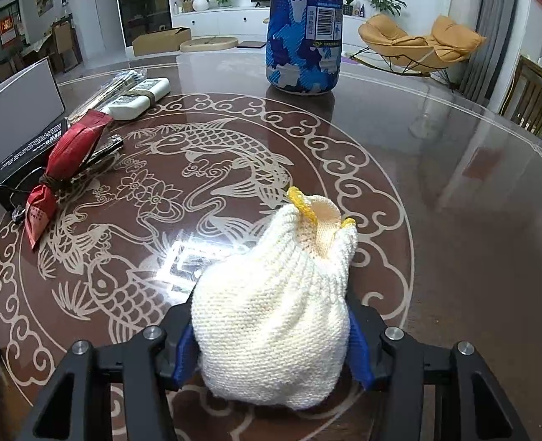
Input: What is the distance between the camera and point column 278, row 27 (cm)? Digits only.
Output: 20.4
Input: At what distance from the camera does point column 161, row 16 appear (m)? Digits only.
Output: 2.139
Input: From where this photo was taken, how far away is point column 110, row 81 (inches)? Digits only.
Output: 10.9
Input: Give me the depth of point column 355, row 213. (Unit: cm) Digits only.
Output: 15.8
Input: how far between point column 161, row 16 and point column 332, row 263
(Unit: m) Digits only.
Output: 3.460
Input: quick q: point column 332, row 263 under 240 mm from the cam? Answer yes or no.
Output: Yes
